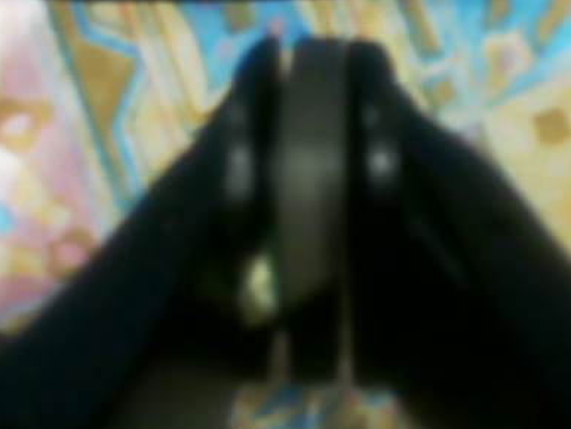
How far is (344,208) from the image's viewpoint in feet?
0.302

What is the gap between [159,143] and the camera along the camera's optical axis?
19.5 cm

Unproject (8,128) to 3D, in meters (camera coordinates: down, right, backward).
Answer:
(-0.021, -0.066, -0.197)

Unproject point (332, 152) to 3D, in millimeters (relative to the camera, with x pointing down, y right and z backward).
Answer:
(-7, 5, -91)

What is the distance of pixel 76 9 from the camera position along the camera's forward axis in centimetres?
19.5

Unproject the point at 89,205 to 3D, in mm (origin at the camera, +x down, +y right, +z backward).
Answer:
(-3, -46, -197)

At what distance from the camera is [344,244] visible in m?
0.093

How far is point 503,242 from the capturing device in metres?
0.077

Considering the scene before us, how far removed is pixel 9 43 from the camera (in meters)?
0.196

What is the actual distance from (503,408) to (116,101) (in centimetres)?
14.5

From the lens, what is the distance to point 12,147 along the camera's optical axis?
0.197 meters

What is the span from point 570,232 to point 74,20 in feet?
0.420

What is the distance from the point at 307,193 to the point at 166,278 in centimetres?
2.2

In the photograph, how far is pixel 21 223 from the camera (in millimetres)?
198

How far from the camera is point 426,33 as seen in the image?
0.189m
